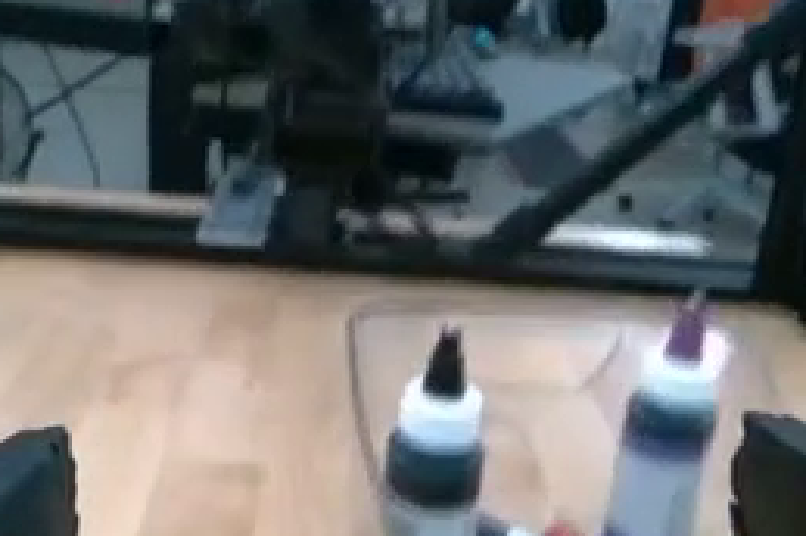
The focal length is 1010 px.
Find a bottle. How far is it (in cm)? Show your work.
Pixel: (437, 434)
Edges: (386, 484), (476, 493)
Size in the image = √((476 − 386)² + (493 − 484)²) = 90 px
Actual size ≈ 3.1 cm
Depth = focal length × actual size ÷ size in the image = 1010 × 3.1 ÷ 90 = 34.8 cm
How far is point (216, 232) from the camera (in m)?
0.777
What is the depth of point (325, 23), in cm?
56.9
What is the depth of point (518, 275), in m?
0.753
